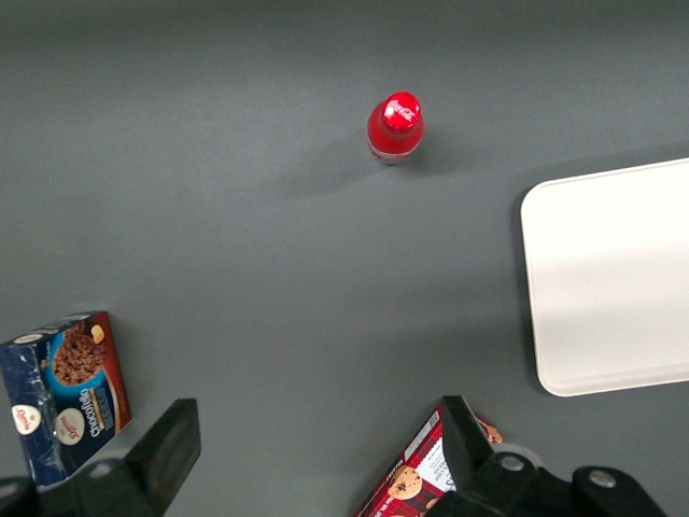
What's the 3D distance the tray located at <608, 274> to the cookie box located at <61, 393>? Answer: 64.9 centimeters
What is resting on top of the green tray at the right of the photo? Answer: The tray is white, and it is empty.
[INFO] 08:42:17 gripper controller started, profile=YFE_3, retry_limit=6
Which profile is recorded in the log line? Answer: The profile recorded in the log line is YFE_3.
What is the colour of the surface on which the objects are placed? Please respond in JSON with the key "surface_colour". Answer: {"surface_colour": "grey"}
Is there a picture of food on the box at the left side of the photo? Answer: Yes, there is.
